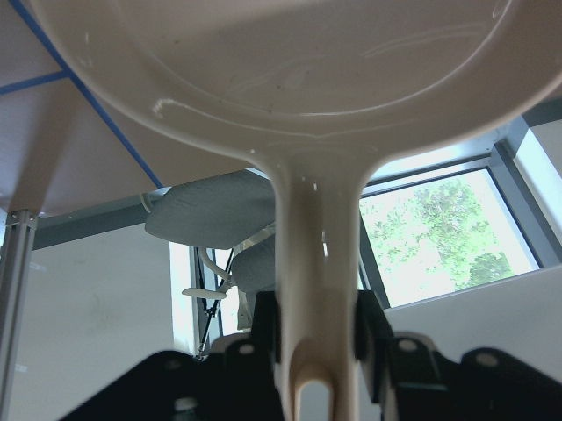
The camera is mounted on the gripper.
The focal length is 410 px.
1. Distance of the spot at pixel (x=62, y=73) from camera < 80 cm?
Yes.
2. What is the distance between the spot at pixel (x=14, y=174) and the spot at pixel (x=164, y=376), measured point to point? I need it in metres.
~0.597 m.
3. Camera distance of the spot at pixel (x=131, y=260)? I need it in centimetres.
~202.0 cm.
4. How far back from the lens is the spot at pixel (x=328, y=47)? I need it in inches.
~7.5 in.
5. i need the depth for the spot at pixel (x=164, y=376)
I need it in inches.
~3.8 in.
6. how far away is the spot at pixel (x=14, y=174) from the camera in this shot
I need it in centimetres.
~57.1 cm.
